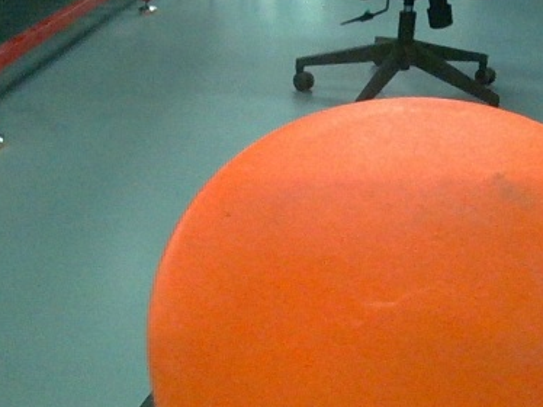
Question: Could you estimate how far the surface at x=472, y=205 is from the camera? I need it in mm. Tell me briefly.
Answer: About 69 mm.

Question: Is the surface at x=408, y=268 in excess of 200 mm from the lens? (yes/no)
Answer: No

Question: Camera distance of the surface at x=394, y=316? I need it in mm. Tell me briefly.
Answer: 66 mm or so.

